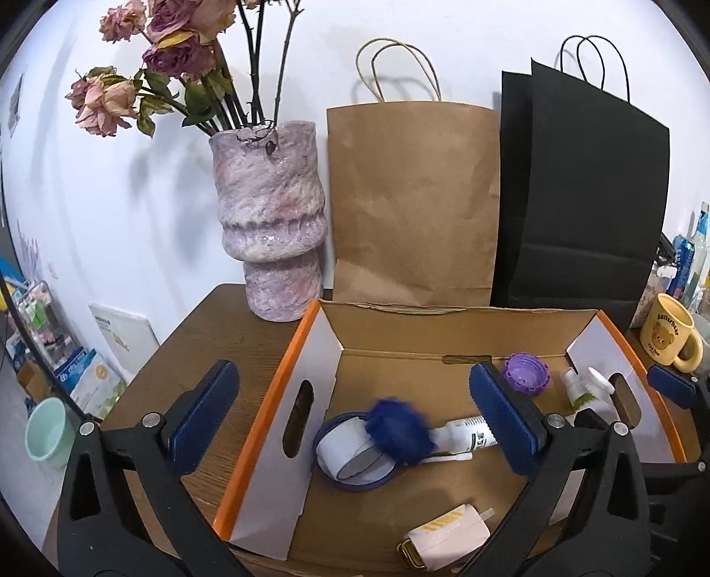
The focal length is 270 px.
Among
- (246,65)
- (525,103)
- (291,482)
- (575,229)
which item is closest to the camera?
(291,482)

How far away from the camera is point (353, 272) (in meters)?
0.35

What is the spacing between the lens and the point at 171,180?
0.38 meters

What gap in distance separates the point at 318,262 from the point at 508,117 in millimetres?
301

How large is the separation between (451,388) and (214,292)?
377mm

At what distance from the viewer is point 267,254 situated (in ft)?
0.90

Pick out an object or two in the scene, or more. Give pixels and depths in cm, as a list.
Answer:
- blurred blue pompom [397,431]: 13.8 cm
- tape roll [351,453]: 14.9 cm

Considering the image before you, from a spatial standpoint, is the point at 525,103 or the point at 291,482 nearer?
the point at 291,482

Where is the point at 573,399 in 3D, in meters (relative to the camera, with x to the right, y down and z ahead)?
(0.208, 0.112, 0.177)

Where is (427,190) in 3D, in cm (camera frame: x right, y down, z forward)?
(8.0, -9.8, 27.7)

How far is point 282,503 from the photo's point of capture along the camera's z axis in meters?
0.13

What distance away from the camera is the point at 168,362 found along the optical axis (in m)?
0.27

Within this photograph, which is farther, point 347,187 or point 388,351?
point 347,187

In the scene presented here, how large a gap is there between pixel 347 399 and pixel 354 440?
81 mm

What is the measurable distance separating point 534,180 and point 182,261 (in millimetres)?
568

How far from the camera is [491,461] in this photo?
16.3 centimetres

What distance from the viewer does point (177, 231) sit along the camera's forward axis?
16.86 inches

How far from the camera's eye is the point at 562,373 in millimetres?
209
